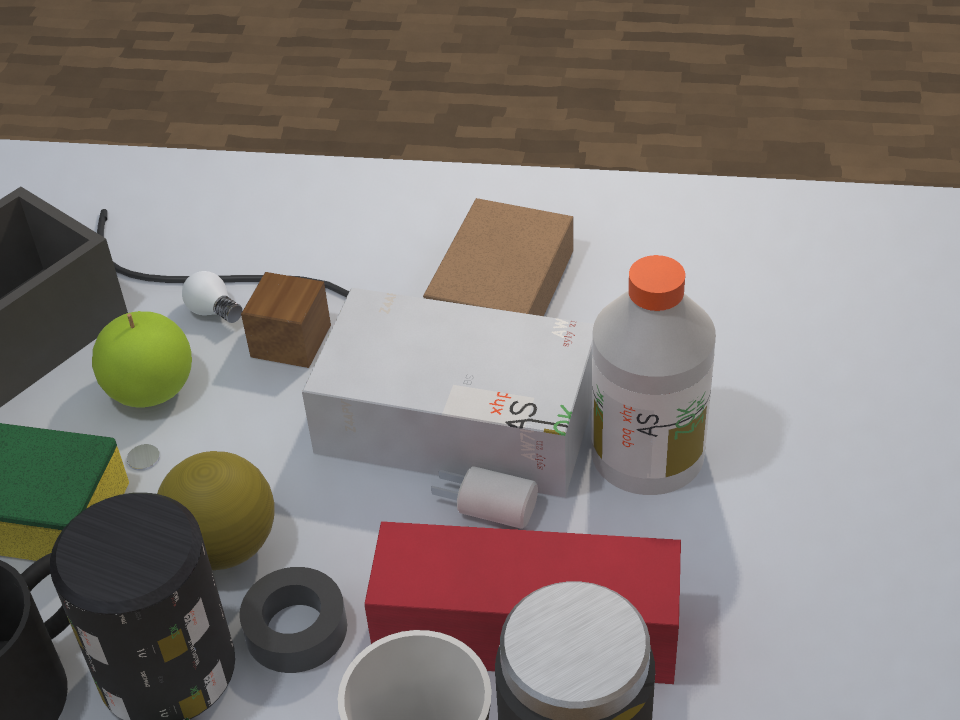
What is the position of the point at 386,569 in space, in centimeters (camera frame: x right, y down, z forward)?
(-4.9, 10.9, 77.9)

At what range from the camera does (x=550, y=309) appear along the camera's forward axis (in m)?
0.991

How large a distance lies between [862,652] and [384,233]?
44.7 centimetres

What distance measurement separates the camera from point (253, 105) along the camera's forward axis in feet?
7.724

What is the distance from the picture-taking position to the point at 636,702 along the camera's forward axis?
0.626m

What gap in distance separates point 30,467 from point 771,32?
72.21 inches

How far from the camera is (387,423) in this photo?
87.1 cm

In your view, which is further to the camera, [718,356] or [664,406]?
[718,356]

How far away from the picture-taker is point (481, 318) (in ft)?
2.974

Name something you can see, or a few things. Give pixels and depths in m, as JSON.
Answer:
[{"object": "ball", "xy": [224, 504], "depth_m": 0.809}]

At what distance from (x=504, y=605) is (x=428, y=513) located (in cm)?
12.7

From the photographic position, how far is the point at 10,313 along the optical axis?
92.1 cm

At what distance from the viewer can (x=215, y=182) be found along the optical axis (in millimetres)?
1102

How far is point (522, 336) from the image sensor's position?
89.4cm

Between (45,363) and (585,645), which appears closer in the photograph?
(585,645)

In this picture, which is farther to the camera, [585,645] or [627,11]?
[627,11]

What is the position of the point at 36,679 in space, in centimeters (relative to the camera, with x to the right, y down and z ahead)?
(-22.5, 16.2, 75.8)

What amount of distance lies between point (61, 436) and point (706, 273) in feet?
1.418
